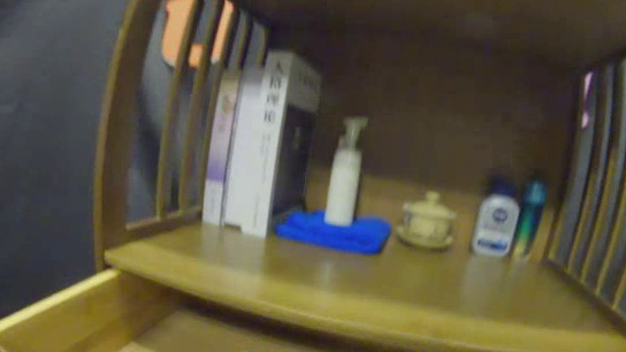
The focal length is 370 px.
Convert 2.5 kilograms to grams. 2,500 grams
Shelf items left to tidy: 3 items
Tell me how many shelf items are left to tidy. 3 items
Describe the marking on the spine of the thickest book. Dark characters running down a white spine
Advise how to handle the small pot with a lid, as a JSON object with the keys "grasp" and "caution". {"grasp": "hold it gently around the body", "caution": "keep it upright, as the lid may be loose"}
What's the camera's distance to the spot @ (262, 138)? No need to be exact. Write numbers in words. Forty-seven centimetres
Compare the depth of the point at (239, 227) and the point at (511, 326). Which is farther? The point at (239, 227)
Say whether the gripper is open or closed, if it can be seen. The gripper isn't visible in this photo, so I can't tell whether it is open or closed.
